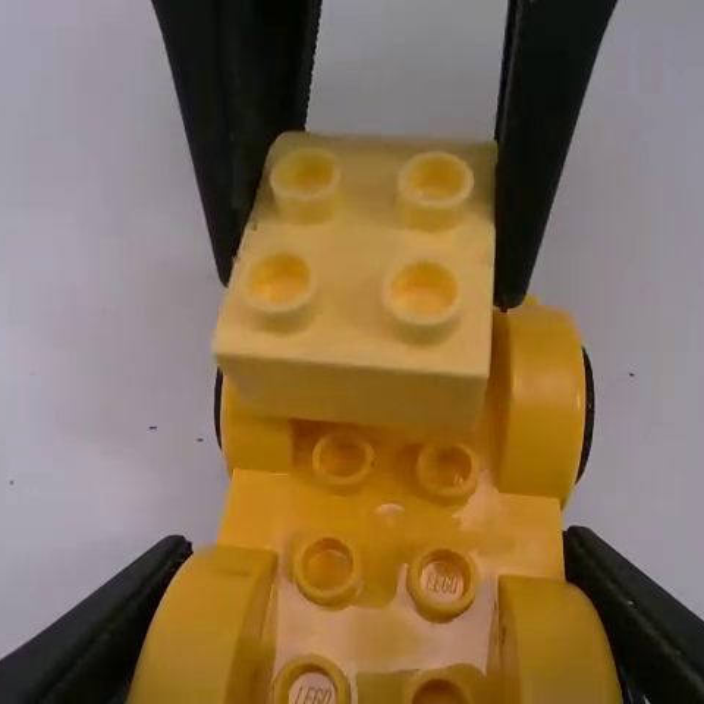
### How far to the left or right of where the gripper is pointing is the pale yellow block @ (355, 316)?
Left 0.2 centimeters

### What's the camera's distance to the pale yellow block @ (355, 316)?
6.7 centimeters

